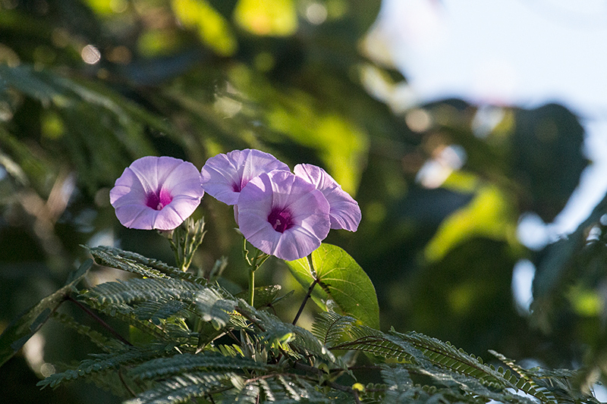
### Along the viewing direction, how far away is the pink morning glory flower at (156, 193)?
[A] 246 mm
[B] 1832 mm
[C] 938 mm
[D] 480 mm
D

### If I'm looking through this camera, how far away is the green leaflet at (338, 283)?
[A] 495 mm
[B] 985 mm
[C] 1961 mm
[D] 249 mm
A

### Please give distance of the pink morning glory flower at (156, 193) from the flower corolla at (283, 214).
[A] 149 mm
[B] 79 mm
B

